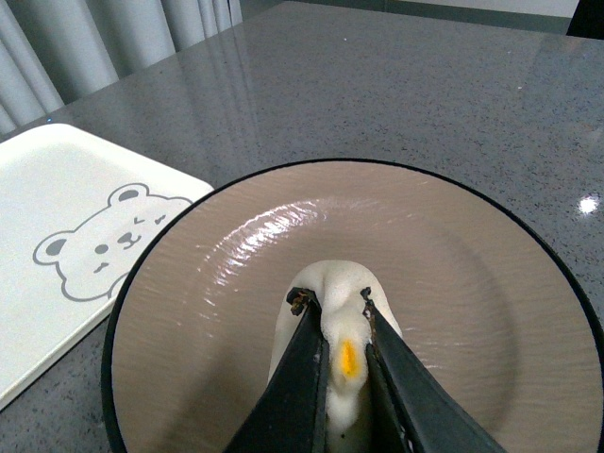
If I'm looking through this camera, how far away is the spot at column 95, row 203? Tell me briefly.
I'd say 32.8cm.
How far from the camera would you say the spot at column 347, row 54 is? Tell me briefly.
Roughly 52.8cm from the viewpoint.
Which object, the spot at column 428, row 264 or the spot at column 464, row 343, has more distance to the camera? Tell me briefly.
The spot at column 428, row 264 is further away.
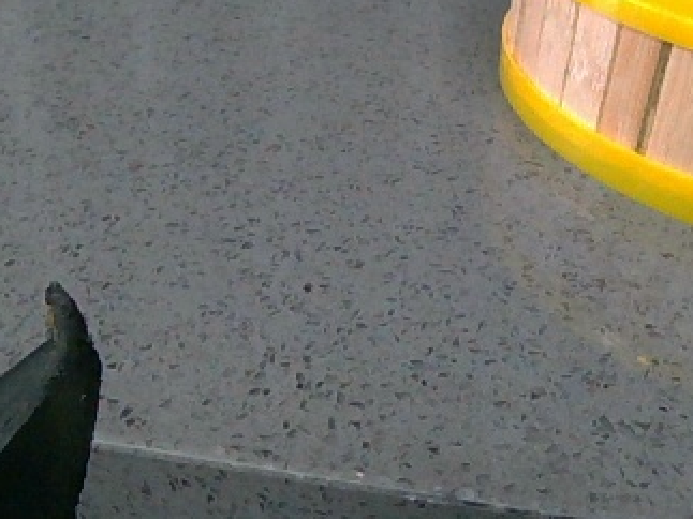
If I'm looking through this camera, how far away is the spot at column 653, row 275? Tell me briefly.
I'd say 23.2cm.
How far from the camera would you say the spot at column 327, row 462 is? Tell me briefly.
Roughly 18.1cm from the viewpoint.
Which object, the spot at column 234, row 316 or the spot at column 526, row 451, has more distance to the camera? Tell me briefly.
The spot at column 234, row 316 is further away.
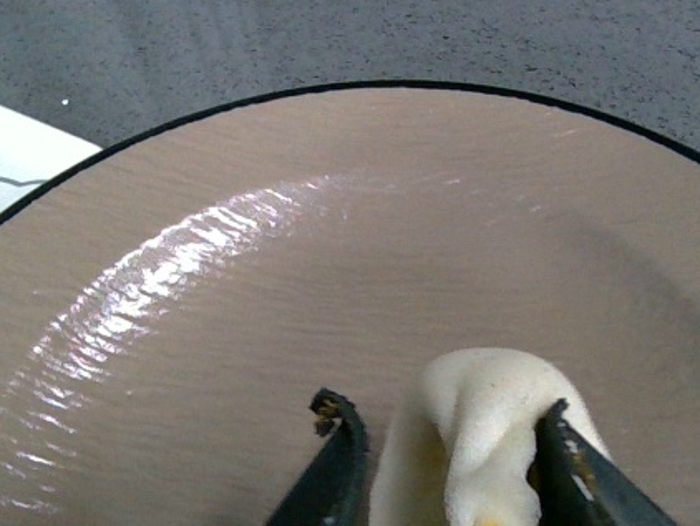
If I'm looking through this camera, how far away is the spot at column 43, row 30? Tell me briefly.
I'd say 36.6cm.
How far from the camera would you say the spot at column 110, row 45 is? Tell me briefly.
Roughly 34.4cm from the viewpoint.
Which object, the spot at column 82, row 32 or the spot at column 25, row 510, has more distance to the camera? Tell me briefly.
The spot at column 82, row 32 is further away.
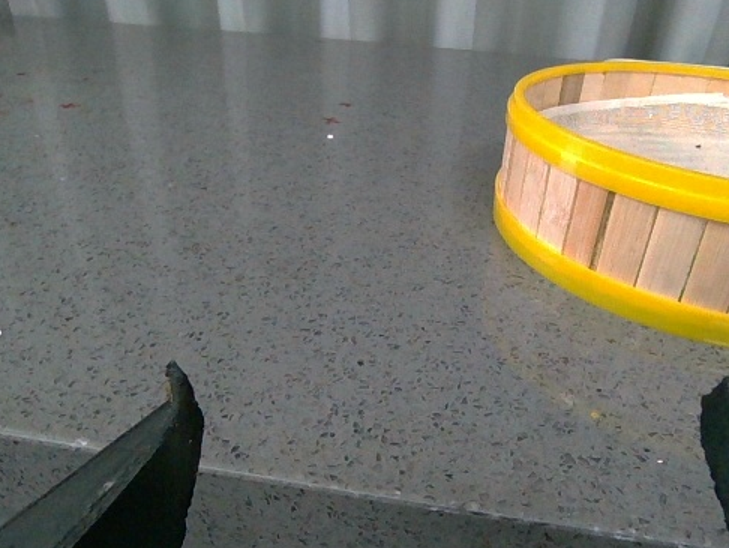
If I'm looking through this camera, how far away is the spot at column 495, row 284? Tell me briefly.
I'd say 27.1cm.
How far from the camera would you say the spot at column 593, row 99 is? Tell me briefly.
Roughly 38.4cm from the viewpoint.
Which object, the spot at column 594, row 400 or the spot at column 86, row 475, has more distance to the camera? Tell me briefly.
The spot at column 594, row 400 is further away.
